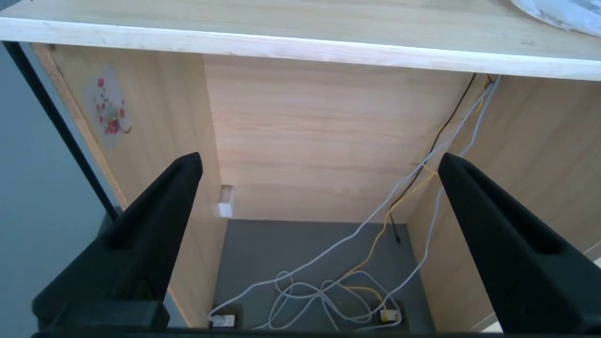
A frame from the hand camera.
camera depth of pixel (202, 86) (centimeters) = 78
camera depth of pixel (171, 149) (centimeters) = 57
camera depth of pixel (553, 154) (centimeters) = 66
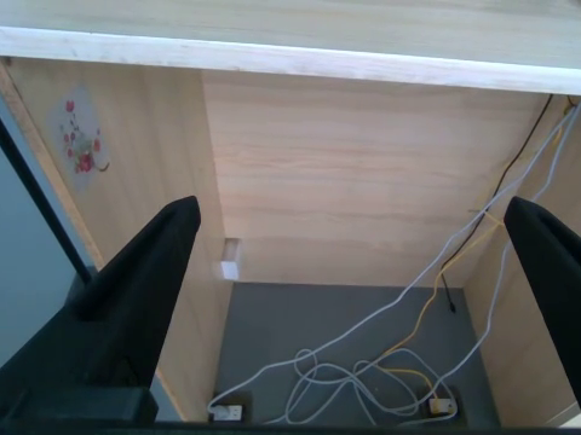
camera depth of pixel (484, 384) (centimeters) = 108
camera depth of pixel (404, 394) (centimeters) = 106
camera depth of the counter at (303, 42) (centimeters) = 21
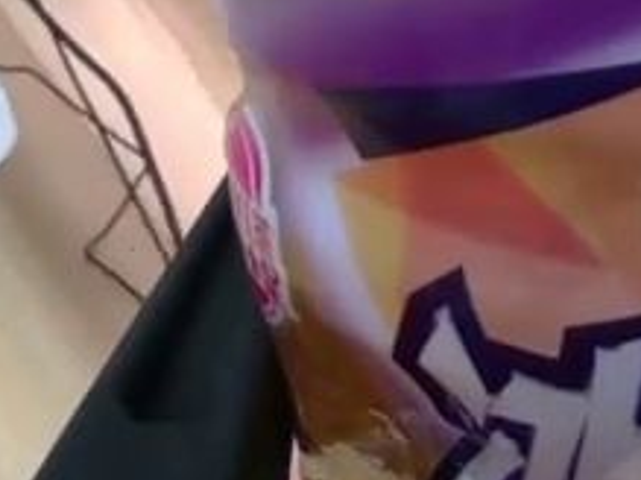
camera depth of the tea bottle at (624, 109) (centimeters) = 6
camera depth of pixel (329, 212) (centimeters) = 7
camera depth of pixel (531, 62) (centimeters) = 6
